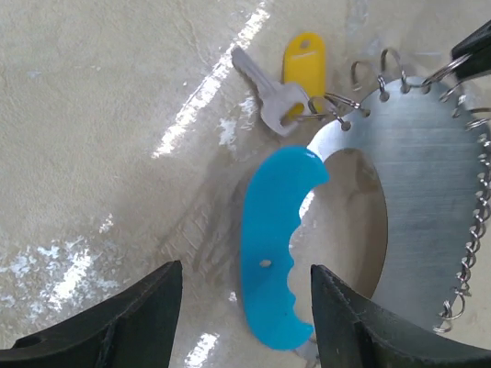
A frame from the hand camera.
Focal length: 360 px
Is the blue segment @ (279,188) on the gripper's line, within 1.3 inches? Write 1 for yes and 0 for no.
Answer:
1
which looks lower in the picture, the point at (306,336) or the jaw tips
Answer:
the point at (306,336)
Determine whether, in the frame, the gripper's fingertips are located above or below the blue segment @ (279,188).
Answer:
below
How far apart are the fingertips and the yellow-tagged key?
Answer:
4.8 inches
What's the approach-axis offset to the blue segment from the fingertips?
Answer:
1.4 inches
